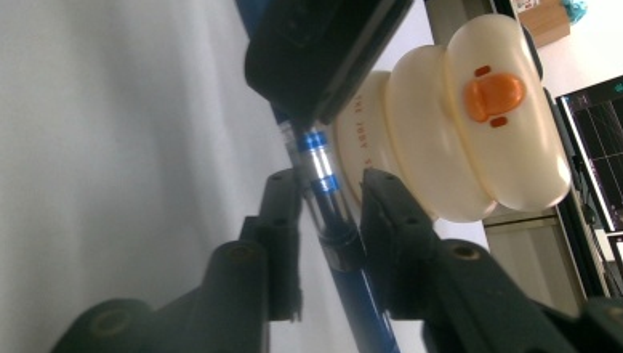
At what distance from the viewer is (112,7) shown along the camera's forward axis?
11.3cm

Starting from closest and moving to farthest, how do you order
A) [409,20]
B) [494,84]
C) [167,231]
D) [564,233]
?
[167,231] < [494,84] < [409,20] < [564,233]

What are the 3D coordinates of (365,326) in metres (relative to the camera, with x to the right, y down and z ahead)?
(0.013, 0.037, 0.085)

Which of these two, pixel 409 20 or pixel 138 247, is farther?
pixel 409 20

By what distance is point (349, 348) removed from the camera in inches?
6.44

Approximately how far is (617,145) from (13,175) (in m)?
2.014

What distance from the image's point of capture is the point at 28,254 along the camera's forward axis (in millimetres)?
80

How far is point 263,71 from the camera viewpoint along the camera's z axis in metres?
0.069

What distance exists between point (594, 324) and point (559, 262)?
152.2cm

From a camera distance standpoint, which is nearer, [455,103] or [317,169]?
[317,169]

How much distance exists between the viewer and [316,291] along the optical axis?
0.512 feet

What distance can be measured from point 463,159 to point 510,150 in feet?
0.065

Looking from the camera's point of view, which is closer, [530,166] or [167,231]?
[167,231]

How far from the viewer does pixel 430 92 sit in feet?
0.534

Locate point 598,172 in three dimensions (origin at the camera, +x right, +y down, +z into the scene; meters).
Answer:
(1.269, -0.018, 1.571)

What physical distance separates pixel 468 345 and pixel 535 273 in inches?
61.25

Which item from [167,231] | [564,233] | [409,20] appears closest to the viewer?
[167,231]

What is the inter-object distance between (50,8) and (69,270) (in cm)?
7.5

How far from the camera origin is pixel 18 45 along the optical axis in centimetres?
8.9

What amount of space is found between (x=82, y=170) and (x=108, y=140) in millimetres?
12

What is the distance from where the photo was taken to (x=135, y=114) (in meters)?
0.110

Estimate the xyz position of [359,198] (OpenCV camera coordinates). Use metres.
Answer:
(0.026, 0.012, 0.191)

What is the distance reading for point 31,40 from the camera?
0.092m
